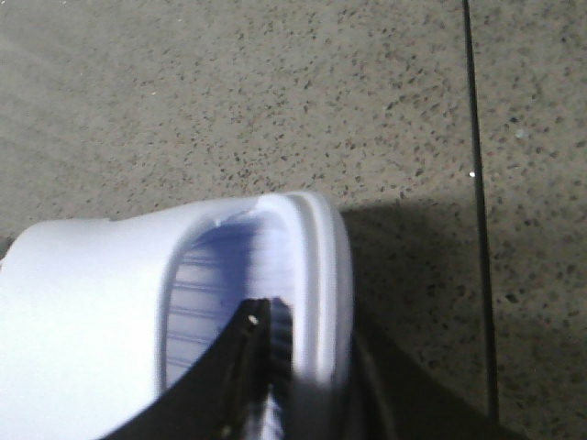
Input: what is distance between the surface at [392, 407] and the surface at [149, 286]
In mm, please. Digits only.
Output: 60
Input: distance the surface at [90, 291] and the surface at [97, 82]
In mm, please. Digits only.
Output: 309
Input: At what distance from the camera does the surface at [449, 66] appear? In mm, please. Digits only.
Output: 180
Input: How far back from the lens is the surface at [97, 82]? In mm, please. Digits only.
Output: 374
Input: The surface at [263, 285] is how far from the camera? In mm, please. Digits only.
Output: 112
Input: Identify whichever of the surface at [392, 407] and the surface at [149, 286] lies farther from the camera.
Output: surface at [149, 286]
